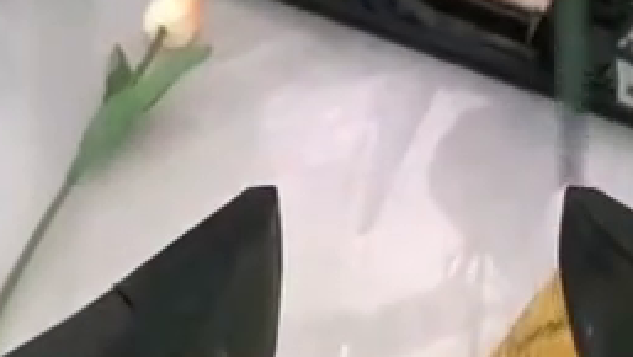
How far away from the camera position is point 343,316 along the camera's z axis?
0.387 meters

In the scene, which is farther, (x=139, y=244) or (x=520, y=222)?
(x=520, y=222)

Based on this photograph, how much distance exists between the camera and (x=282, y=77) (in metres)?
0.480

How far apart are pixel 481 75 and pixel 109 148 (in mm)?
250

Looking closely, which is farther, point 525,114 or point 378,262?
point 525,114

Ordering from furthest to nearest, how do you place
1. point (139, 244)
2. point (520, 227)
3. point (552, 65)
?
point (552, 65) > point (520, 227) > point (139, 244)

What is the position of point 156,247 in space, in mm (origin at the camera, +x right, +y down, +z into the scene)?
(-76, 32, 387)

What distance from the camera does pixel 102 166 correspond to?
0.410 metres

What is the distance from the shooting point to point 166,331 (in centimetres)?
6.7

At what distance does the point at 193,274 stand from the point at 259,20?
1.464 ft

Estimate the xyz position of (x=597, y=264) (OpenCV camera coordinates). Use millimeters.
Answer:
(32, 10, 90)

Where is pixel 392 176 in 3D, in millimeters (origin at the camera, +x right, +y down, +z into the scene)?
(43, -2, 450)

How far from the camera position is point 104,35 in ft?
1.537

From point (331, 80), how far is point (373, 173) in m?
0.074

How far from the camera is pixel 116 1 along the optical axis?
0.490 metres

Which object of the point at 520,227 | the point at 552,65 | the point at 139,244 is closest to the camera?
the point at 139,244

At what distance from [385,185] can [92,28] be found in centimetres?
19.8

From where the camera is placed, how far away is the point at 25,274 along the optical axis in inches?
14.25

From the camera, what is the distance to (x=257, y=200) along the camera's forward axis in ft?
0.323

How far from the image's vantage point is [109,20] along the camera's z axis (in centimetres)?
47.7

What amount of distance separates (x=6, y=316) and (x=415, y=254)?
0.197 metres

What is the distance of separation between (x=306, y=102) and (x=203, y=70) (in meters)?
0.064

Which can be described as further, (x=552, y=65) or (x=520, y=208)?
(x=552, y=65)
